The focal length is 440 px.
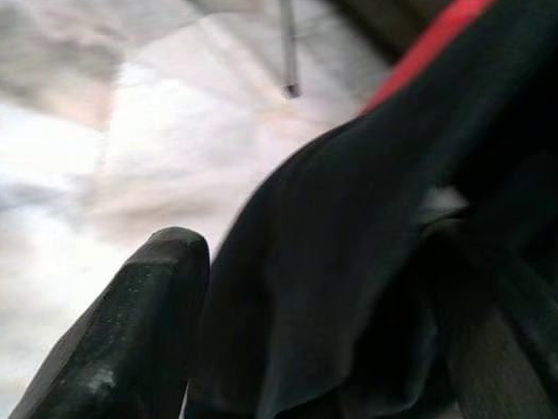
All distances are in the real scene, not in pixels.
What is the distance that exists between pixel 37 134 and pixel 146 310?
3.047 feet

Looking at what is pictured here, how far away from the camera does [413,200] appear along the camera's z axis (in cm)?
7.4

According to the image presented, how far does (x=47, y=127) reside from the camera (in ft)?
2.839

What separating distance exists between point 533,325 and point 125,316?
0.189ft

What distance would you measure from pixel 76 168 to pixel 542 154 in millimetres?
880

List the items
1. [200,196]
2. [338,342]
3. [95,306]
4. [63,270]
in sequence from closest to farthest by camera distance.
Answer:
[95,306]
[338,342]
[63,270]
[200,196]

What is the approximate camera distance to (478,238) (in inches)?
3.01

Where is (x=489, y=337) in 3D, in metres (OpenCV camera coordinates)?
(0.033, 0.020, 0.067)

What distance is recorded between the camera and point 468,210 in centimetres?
9.3

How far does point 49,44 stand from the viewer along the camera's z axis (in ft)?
3.164

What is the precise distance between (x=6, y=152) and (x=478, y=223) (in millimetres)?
925

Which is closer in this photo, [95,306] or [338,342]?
[95,306]

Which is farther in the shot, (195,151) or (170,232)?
(195,151)

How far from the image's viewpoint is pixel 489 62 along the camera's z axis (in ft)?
0.221

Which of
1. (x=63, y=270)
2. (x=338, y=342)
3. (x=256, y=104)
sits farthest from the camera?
(x=256, y=104)

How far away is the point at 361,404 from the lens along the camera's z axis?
9.8cm

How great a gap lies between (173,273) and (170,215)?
800mm

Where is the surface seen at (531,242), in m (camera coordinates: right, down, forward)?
(0.054, 0.007, 0.090)

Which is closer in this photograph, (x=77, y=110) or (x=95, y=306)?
(x=95, y=306)

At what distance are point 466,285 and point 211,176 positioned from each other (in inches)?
34.09

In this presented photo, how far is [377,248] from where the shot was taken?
78mm

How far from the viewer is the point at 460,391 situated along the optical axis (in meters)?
0.073

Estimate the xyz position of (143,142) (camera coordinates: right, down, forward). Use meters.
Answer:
(-0.284, -0.140, 0.910)
